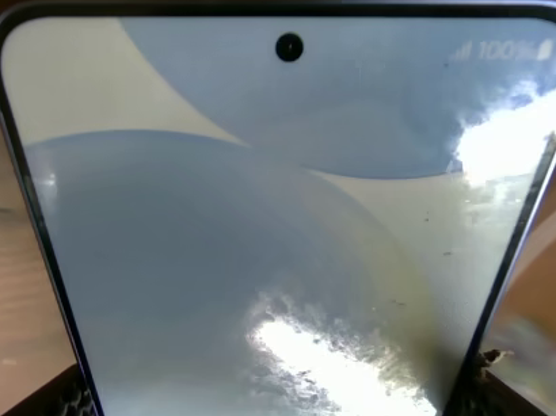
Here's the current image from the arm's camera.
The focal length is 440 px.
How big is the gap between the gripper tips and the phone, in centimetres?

6

